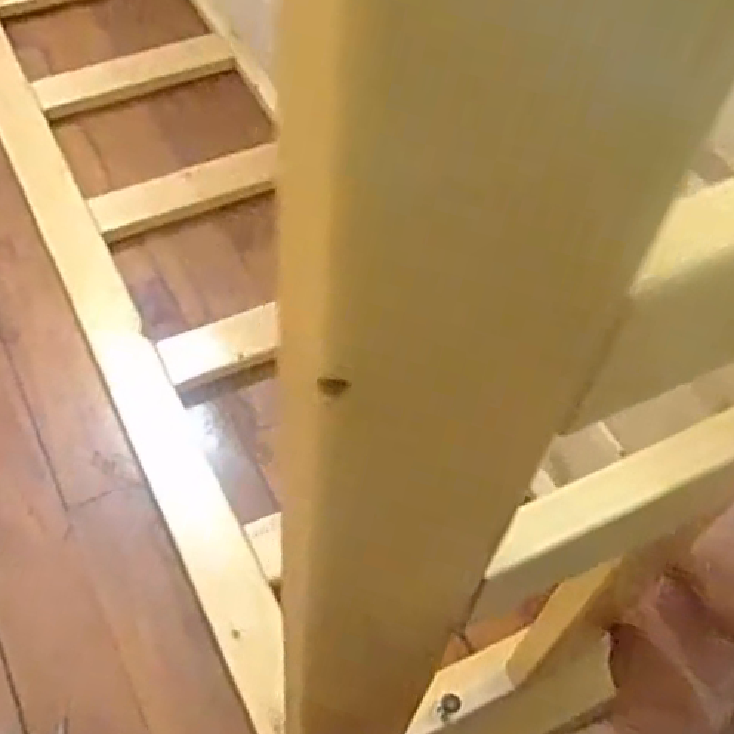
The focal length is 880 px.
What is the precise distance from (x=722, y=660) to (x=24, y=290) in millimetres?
737

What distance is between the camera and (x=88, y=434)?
831 mm

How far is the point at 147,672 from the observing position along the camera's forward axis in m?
0.703

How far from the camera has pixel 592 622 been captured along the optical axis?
0.558 metres

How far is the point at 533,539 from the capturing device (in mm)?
313

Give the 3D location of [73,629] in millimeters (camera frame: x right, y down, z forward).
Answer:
(-247, 221, 713)

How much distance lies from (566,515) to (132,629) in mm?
513

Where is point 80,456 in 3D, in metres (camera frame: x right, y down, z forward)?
(-0.274, 0.086, 0.816)

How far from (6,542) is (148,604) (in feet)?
0.462

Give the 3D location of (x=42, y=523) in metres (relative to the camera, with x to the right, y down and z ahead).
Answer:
(-0.293, 0.141, 0.767)

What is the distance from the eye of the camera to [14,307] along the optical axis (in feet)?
2.957

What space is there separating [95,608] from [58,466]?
148mm

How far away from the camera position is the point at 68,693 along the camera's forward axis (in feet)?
2.241

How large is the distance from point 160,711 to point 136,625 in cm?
7.5

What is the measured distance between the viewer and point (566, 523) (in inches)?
12.57

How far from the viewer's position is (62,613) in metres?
0.719

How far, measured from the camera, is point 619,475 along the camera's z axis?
0.332 meters
